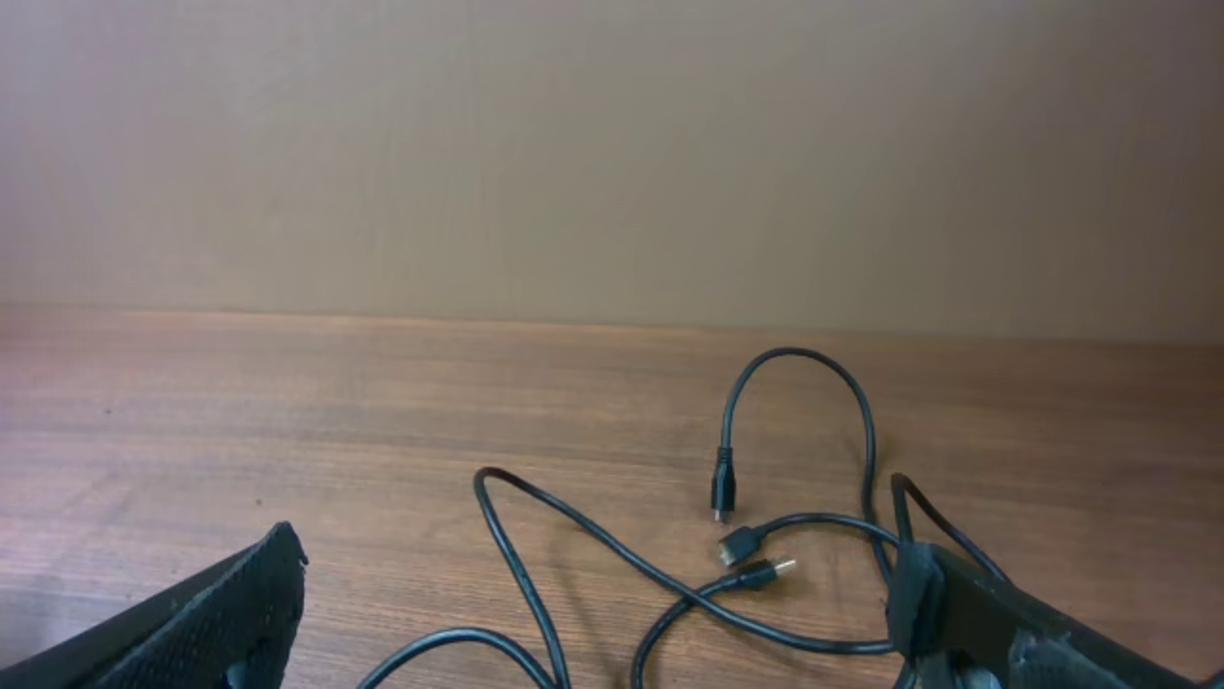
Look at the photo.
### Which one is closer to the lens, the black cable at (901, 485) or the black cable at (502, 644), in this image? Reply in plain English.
The black cable at (502, 644), I think.

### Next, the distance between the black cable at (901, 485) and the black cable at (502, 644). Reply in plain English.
They're about 26.8 cm apart.

